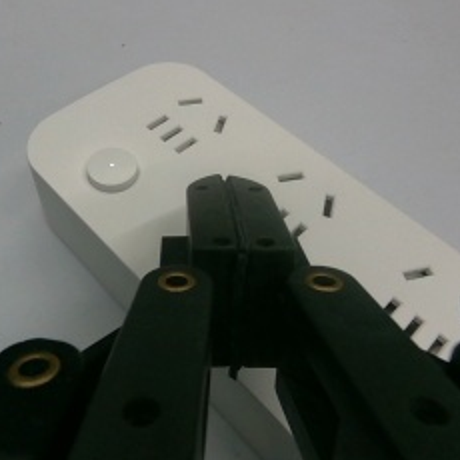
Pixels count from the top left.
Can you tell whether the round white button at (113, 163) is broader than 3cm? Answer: No
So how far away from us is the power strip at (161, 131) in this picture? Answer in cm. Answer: It's roughly 13.1cm from the lens.
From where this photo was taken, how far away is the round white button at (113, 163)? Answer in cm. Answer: I'd say 12.1cm.
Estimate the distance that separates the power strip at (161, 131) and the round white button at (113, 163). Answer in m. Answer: 0.020m or so.
